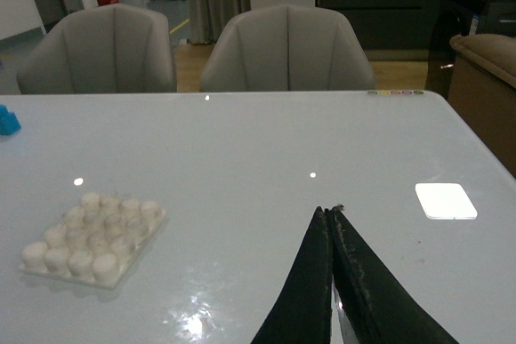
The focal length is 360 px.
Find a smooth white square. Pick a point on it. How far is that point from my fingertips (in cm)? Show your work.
Where the fingertips would meet: at (313, 214), depth ≈ 10.0 cm
Smooth white square: at (446, 201), depth ≈ 53.1 cm
Forward = object depth - fingertip depth = 53.1 - 10.0 = 43.1 cm
Right of the fingertips ≈ 23.4 cm
Down from the fingertips ≈ 7.8 cm
Total distance = sqrt(forward^2 + right^2 + down^2) = sqrt(43.1^2 + 23.4^2 + 7.8^2) = 49.7 cm
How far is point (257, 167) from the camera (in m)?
0.620
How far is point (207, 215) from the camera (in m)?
0.514
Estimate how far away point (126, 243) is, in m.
0.428
